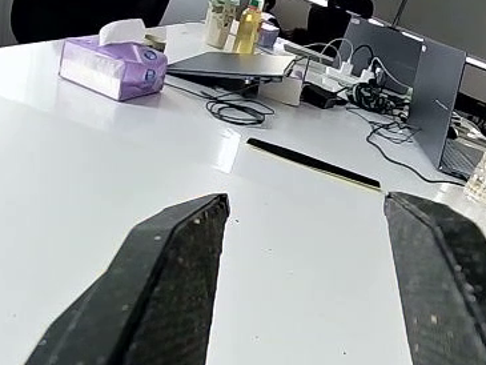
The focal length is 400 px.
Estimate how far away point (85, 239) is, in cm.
30.6
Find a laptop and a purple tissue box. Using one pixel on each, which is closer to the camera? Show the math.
Laptop: at (437, 71), depth ~ 88.1 cm
Purple tissue box: at (120, 71), depth ~ 55.1 cm
Depths: 55.1 < 88.1
Answer: purple tissue box
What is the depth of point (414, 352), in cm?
8.0
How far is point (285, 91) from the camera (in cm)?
86.9
